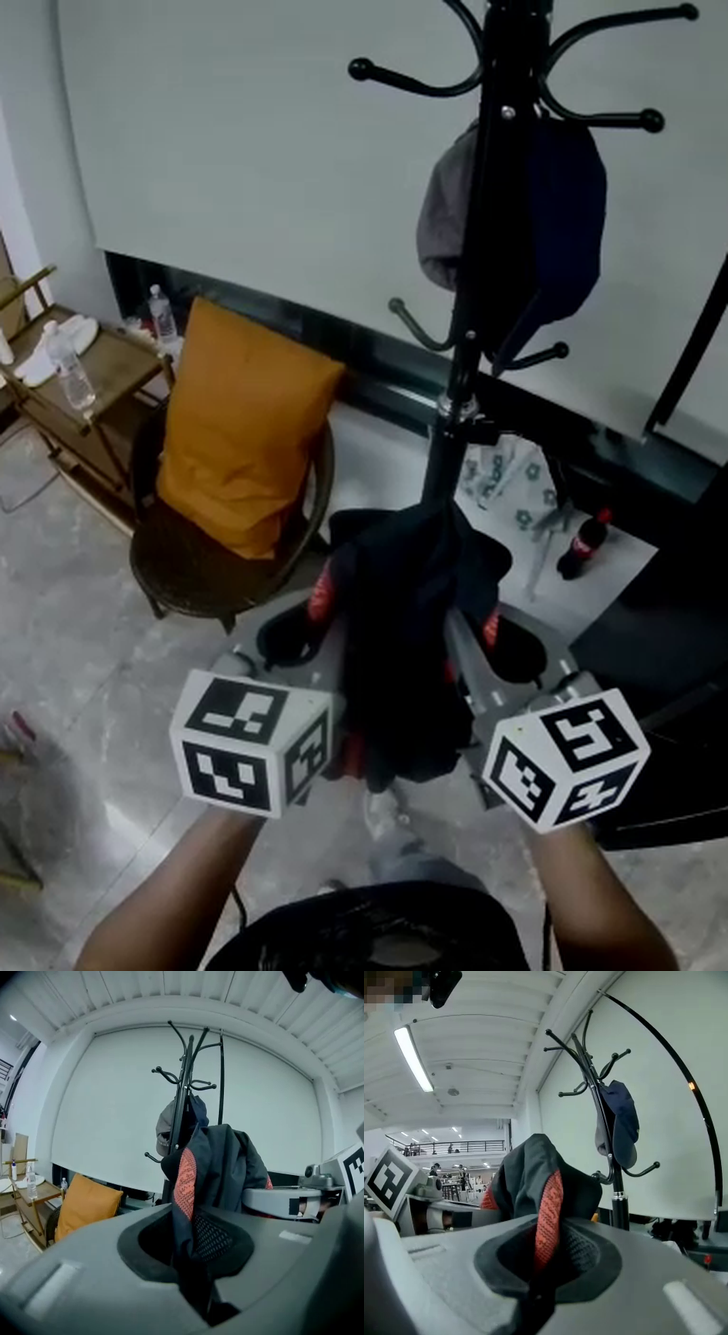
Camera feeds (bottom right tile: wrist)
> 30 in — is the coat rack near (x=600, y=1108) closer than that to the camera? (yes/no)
yes
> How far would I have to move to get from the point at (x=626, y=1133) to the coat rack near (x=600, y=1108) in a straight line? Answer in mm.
approximately 129 mm
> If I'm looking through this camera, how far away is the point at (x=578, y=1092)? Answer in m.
approximately 0.401 m
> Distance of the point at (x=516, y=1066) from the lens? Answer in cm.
approximately 176.7 cm
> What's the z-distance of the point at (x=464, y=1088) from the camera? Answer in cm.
approximately 190.3 cm
